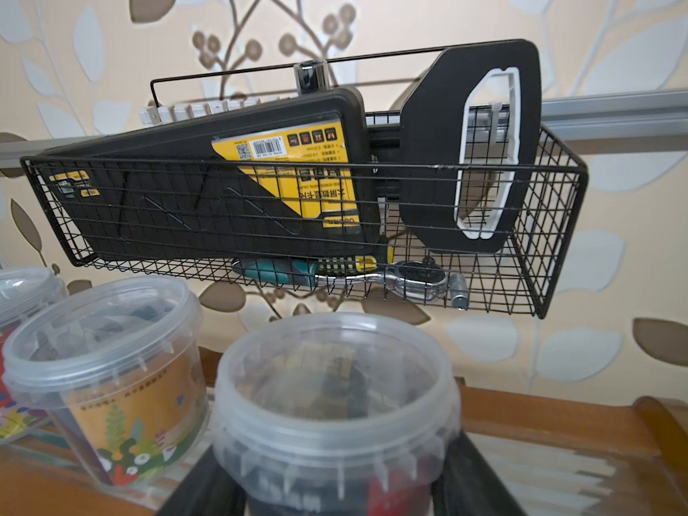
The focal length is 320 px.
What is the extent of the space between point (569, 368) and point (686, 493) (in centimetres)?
29.8

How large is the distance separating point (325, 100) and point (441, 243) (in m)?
0.135

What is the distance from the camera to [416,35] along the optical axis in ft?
0.985

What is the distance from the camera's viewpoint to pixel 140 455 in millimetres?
129

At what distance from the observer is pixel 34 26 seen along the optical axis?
386 millimetres

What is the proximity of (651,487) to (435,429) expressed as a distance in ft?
0.366

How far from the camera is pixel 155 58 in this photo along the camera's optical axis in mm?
364

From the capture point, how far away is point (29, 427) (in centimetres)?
16.1

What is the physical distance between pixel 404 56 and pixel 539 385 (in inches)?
14.94

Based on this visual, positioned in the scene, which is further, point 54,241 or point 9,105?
point 54,241

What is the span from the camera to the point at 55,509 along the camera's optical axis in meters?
0.125

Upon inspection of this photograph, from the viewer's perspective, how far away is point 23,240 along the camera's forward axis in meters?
0.524

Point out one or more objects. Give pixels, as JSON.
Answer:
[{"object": "seed container", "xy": [334, 416]}]

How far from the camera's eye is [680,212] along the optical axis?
0.299 meters

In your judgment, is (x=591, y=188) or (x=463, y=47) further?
(x=591, y=188)

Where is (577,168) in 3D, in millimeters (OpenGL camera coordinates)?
(104, 37, -147)

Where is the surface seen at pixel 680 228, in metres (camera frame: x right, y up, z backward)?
(0.306, 0.025, -0.303)

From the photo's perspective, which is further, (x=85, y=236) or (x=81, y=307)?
(x=85, y=236)
